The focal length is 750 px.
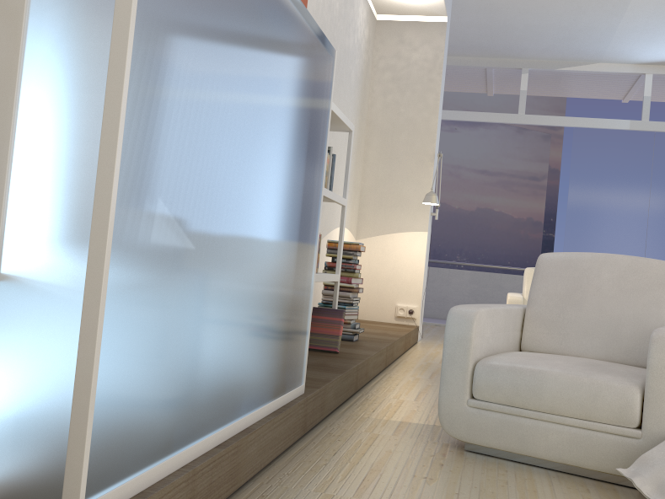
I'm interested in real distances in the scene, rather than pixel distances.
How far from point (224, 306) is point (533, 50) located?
817 cm

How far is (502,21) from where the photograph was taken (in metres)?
8.33

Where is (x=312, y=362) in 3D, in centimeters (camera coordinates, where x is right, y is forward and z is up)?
(-11, 398, -60)

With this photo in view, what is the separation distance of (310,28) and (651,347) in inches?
65.0

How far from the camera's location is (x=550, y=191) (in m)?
17.1

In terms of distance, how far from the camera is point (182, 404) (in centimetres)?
182

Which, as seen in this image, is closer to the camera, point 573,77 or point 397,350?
point 397,350

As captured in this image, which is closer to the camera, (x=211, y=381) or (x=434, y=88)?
(x=211, y=381)

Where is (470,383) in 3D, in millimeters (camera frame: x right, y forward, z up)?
(552, 2974, -536)

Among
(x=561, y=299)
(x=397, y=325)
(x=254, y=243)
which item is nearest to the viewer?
(x=254, y=243)

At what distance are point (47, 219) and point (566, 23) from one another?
7.82 meters

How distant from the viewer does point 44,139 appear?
4.74 feet

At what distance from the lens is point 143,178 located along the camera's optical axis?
4.98 ft

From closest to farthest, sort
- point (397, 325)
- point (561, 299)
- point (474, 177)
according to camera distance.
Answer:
point (561, 299) < point (397, 325) < point (474, 177)

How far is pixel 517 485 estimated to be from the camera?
101 inches

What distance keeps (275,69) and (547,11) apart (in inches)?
253

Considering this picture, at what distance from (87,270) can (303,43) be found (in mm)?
1423

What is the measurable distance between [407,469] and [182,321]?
3.97ft

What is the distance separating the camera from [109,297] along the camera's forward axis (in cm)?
143

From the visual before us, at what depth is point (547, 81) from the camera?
10298mm

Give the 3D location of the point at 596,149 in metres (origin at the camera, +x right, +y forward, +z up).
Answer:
(3.39, 9.49, 1.28)

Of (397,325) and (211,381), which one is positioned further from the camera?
(397,325)

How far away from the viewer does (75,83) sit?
56.5 inches
